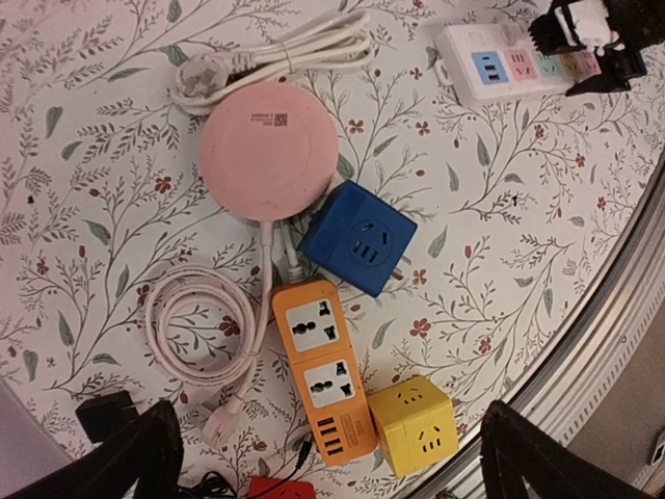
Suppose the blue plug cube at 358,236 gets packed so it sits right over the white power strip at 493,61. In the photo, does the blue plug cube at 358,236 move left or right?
right
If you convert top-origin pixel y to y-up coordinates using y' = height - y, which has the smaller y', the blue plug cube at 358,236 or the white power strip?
the blue plug cube
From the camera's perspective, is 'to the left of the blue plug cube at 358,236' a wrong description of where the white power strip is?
yes
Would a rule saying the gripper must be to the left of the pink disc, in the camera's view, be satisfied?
no
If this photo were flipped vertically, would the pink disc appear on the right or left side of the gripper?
left
